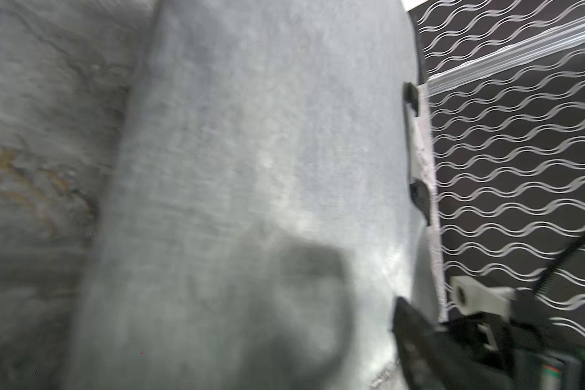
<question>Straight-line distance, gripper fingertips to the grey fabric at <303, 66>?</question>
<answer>around 9.8 cm</answer>
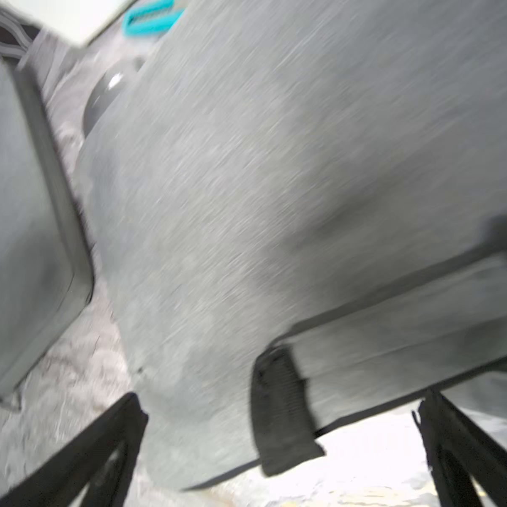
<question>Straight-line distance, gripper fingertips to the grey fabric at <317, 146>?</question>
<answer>around 12.4 cm</answer>
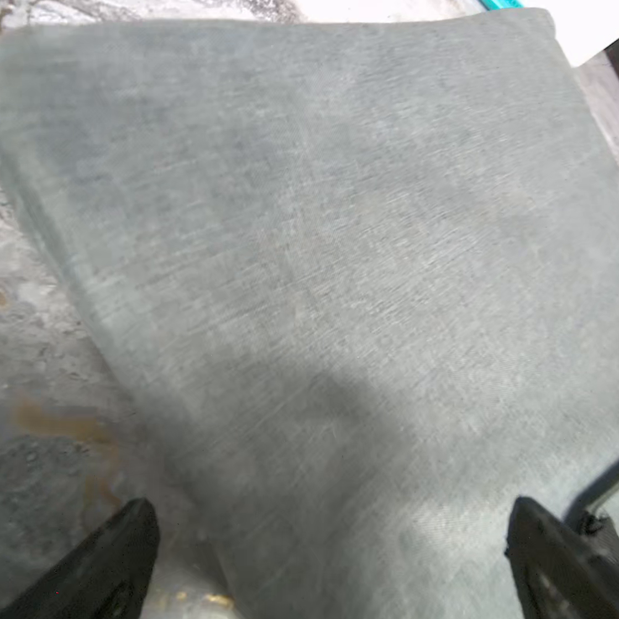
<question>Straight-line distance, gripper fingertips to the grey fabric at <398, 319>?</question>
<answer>around 7.3 cm</answer>
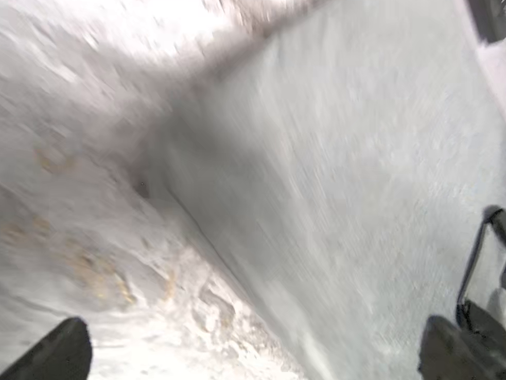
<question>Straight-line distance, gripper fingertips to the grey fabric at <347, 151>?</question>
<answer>around 13.9 cm</answer>
